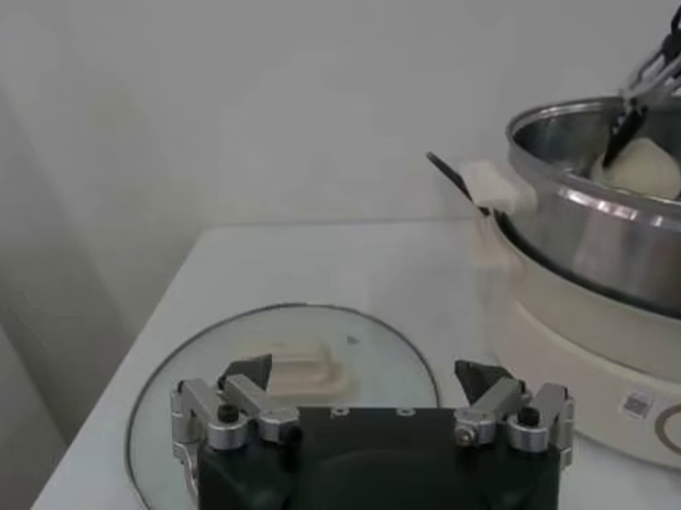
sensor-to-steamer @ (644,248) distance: 11 in
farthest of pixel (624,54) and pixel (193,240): Pixel (193,240)
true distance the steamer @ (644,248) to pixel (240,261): 19 in
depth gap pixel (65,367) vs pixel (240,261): 10 in
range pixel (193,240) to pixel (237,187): 5 in
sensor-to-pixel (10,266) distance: 31 in
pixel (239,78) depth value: 25 in
